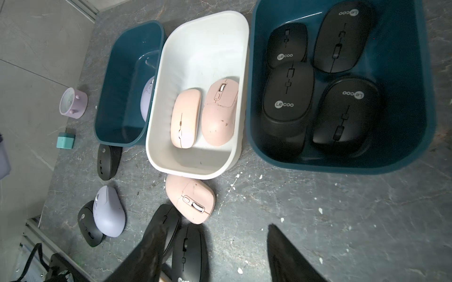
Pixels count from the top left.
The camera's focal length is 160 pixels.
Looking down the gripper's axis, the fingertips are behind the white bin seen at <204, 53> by 0.29m.
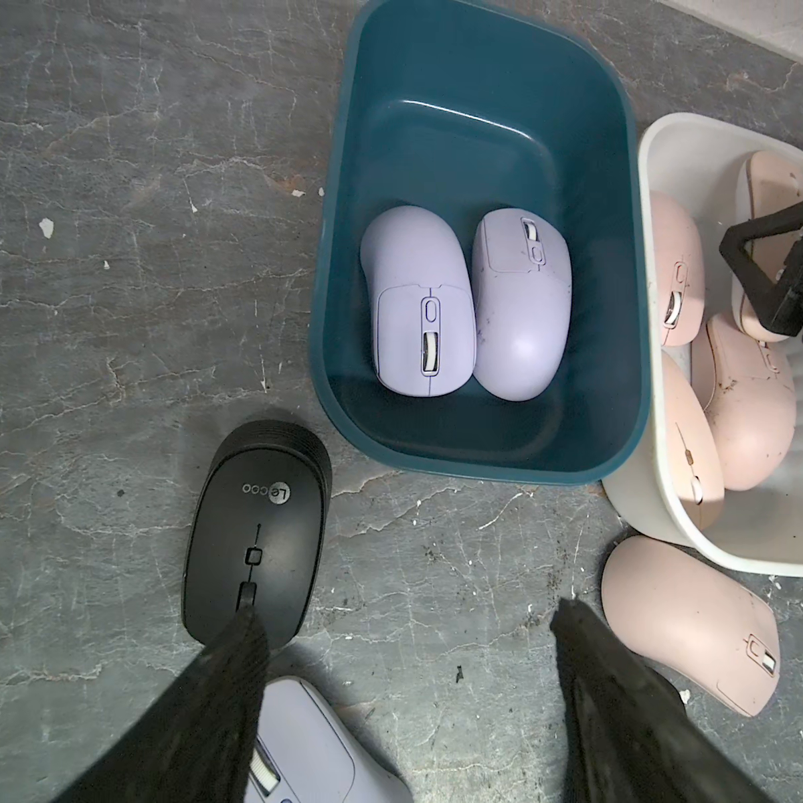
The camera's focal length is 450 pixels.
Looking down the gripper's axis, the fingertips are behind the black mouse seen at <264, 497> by 0.10m.
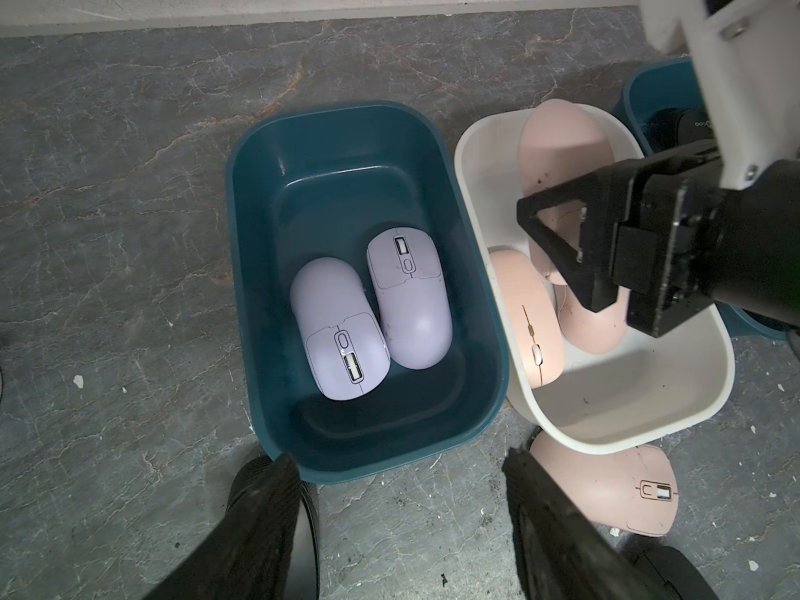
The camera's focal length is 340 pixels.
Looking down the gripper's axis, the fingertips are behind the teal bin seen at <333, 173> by 0.26m.
